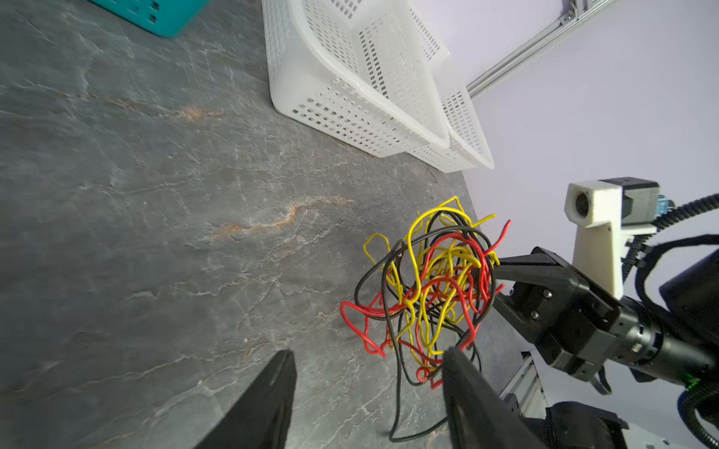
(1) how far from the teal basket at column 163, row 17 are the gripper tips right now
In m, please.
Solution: Around 0.272 m
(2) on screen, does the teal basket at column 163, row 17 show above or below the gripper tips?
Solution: Above
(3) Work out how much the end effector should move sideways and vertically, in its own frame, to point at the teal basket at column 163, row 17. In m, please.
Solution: Left 0.153 m; up 0.132 m
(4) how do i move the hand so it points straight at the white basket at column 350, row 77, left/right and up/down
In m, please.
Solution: Left 0.008 m; up 0.094 m
